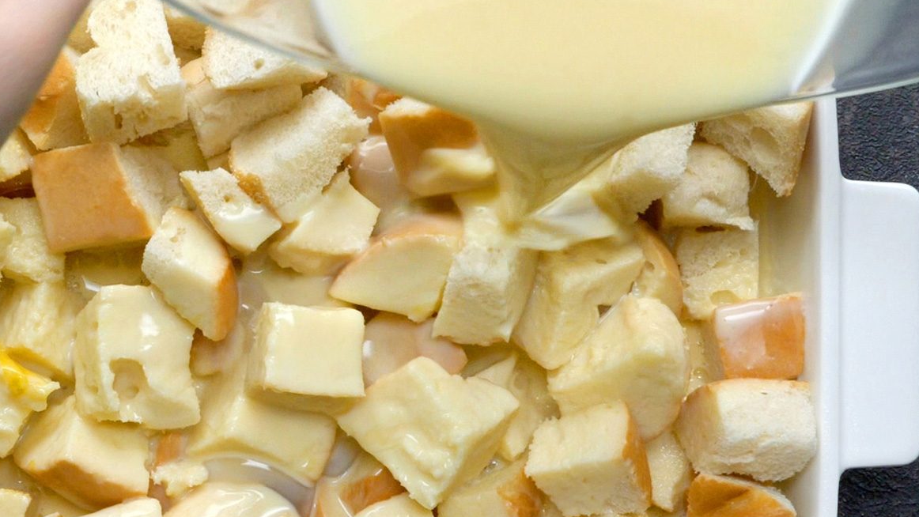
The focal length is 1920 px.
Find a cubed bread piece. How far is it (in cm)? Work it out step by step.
Location: (429, 427)
Edges: (341, 427), (506, 427)
Span in the image = 506 − 341 = 165 px
Actual span ≈ 4.6 cm
Depth = focal length × actual span ÷ span in the image = 1920 × 4.6 ÷ 165 = 53.5 cm
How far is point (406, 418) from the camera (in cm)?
53.7
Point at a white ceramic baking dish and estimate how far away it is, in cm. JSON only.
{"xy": [843, 368], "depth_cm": 52.8}
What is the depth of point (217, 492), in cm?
54.6
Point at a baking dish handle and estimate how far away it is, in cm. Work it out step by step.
Location: (882, 326)
Edges: (882, 183), (882, 465)
Span in the image = 465 − 183 = 282 px
Actual span ≈ 7.7 cm
Depth = focal length × actual span ÷ span in the image = 1920 × 7.7 ÷ 282 = 52.4 cm
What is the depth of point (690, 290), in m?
0.550
